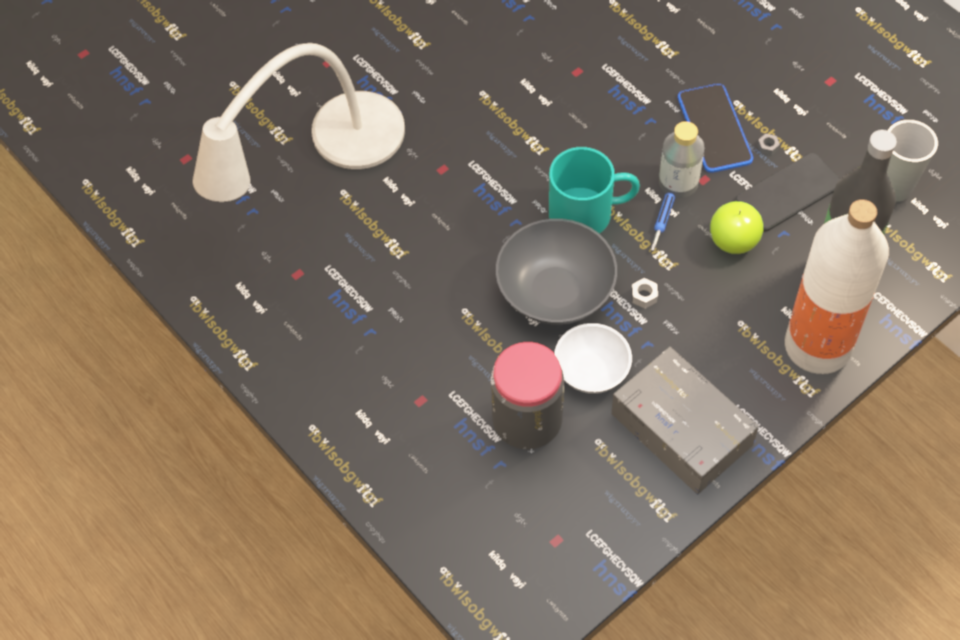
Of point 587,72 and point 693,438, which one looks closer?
point 693,438

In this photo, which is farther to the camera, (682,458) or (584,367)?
(584,367)

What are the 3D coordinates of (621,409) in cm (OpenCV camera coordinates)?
(17.8, 11.2, 197.7)

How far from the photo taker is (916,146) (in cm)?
213.0

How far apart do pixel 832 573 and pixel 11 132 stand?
4.977 ft

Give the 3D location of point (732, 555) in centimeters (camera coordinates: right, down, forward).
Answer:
(43.4, 40.5, 271.0)

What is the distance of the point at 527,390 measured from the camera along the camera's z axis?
188.7 cm

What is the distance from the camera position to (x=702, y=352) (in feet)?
6.75

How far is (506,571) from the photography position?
6.272 ft

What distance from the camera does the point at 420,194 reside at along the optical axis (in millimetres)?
2192

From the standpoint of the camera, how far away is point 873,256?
182.5 cm

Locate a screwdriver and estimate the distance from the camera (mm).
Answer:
(663, 217), 2147 mm

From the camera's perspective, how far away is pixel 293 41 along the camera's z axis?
2.33m

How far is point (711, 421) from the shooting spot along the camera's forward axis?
1.94 metres

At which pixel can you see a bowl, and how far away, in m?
(593, 358), 2.051 m

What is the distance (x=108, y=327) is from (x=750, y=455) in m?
1.44

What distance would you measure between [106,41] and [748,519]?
52.63 inches

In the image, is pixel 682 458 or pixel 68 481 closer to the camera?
pixel 682 458

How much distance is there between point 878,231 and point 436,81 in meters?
0.74
